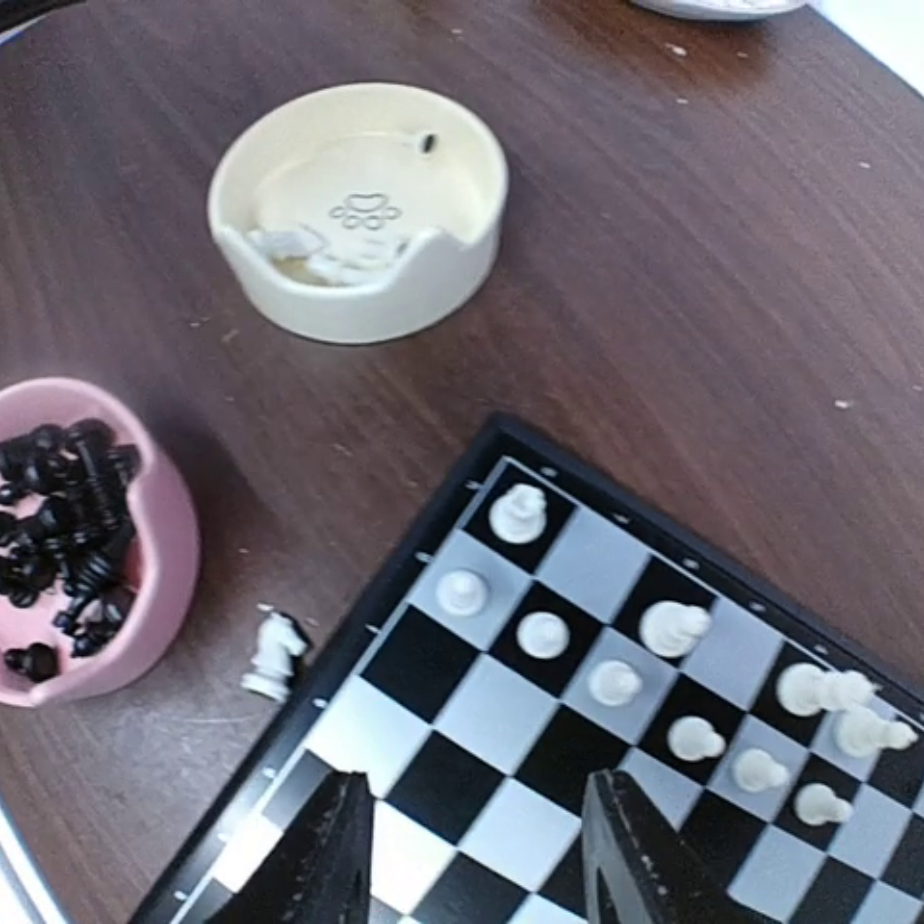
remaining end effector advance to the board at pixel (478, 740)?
90 millimetres
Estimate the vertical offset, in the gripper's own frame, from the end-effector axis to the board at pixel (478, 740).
down by 84 millimetres
